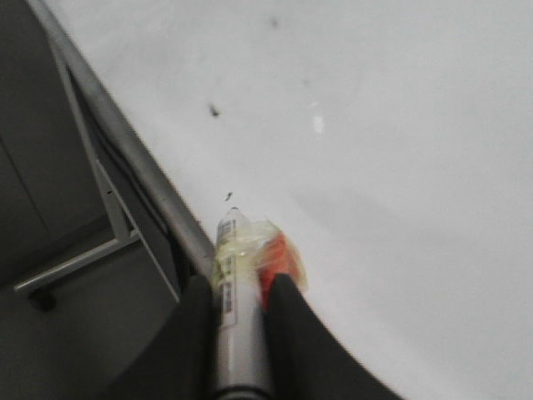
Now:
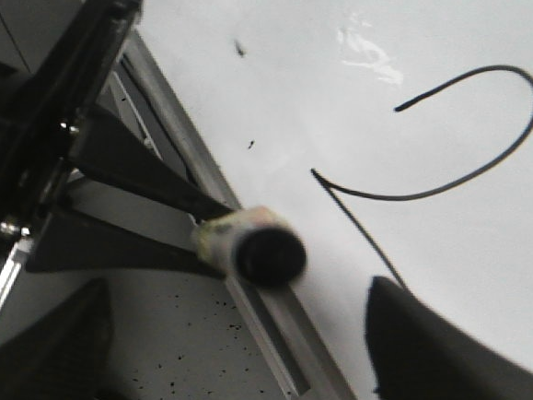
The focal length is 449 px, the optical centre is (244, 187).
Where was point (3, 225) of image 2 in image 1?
moved
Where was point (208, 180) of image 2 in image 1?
[188, 236]
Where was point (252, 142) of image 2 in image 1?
[230, 193]
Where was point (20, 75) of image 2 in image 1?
moved
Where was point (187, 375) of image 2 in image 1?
out of view
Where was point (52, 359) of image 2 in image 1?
on the gripper
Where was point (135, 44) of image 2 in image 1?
[116, 120]
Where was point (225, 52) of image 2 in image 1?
[200, 115]
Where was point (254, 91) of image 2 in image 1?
[229, 147]
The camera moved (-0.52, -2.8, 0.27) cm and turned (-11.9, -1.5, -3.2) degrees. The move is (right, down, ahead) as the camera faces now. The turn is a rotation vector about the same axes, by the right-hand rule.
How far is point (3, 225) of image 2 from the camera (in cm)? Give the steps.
Same point in image 1: it moved, so can't triangulate
Depth ≈ 14.6 cm
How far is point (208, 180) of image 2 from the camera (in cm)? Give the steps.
Same point in image 1: (188, 236)
Lens distortion: small
With the camera's turn undone = (188, 236) rotated by (11.9, 1.5, 3.2) degrees = (200, 140)
Disparity in y = 140 - 180 = -40 px
Pixels from centre = 140 - 187 = -47 px
Depth = (focal length × move down - pixels from centre × move ahead) / disparity = (449 × (-2.8) - (-47) × 0.27) / (-40) = (-1257.2 - (-12.69)) / (-40) = -1244.51 / (-40) = 31.1 cm
